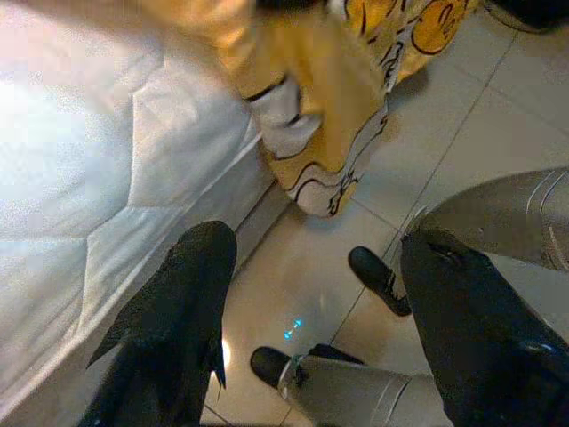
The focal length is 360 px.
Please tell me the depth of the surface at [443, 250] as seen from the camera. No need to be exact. 83 millimetres
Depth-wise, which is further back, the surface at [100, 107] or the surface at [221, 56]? the surface at [221, 56]
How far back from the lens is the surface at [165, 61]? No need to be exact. 267 millimetres
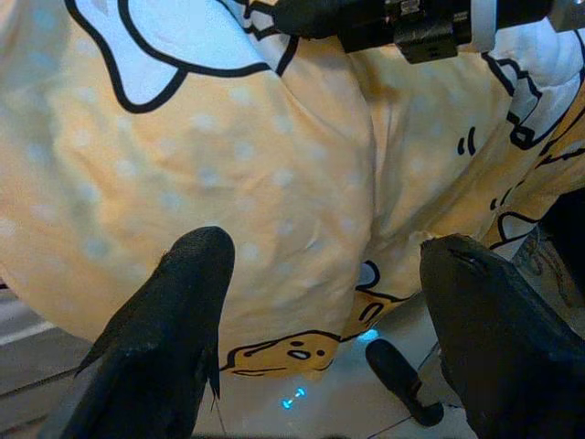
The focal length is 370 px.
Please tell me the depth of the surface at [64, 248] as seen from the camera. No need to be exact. 204 millimetres
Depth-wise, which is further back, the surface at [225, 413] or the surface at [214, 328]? the surface at [225, 413]
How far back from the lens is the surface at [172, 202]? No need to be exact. 213 millimetres
